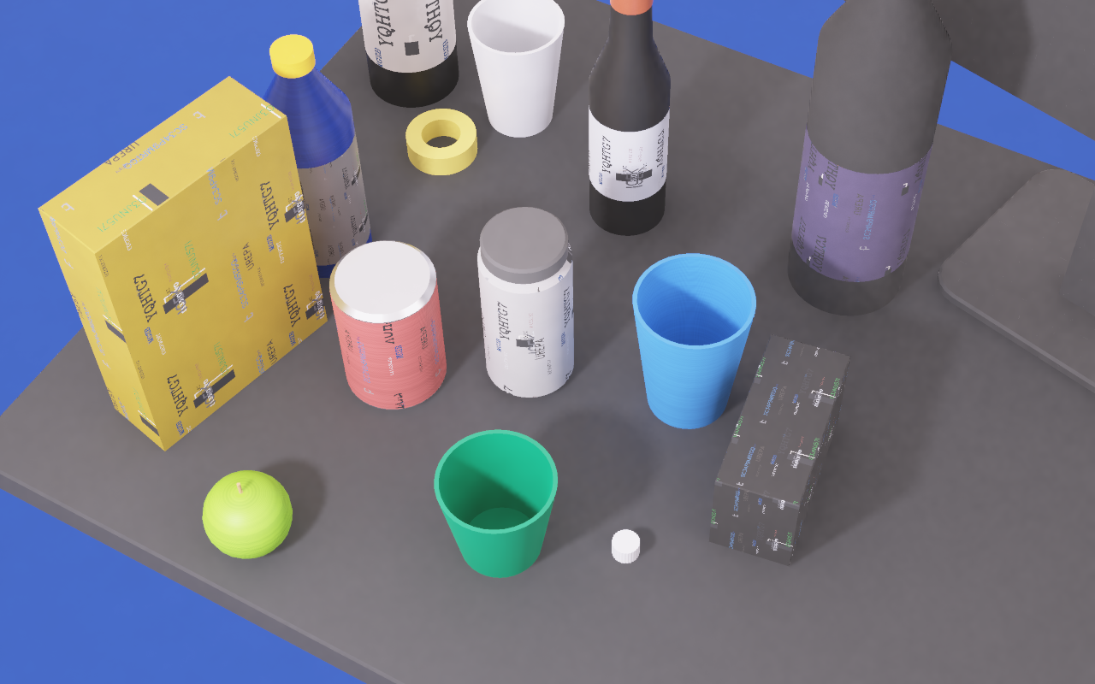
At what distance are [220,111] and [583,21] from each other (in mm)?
462

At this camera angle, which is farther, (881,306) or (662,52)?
(662,52)

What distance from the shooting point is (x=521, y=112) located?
1.38 metres

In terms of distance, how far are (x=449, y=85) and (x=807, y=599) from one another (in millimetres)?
550

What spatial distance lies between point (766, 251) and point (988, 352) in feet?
0.61

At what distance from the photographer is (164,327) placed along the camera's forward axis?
1.15 m

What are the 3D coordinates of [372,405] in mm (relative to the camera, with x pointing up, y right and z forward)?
(-46, -127, 1240)

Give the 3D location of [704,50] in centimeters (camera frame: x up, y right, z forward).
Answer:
(25.0, 13.5, 146.8)

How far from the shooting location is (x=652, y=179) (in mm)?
1298

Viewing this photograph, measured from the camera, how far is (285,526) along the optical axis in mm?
1148

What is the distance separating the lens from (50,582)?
2180mm

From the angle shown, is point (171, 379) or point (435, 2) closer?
point (171, 379)

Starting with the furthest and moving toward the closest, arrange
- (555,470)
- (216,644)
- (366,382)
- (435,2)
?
1. (216,644)
2. (435,2)
3. (366,382)
4. (555,470)

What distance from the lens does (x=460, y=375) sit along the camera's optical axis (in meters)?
1.26

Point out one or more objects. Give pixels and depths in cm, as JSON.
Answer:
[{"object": "jar", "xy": [527, 301], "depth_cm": 115.2}]

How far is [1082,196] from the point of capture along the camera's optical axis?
4.403ft

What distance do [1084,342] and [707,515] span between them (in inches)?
12.42

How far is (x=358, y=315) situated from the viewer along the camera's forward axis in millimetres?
1160
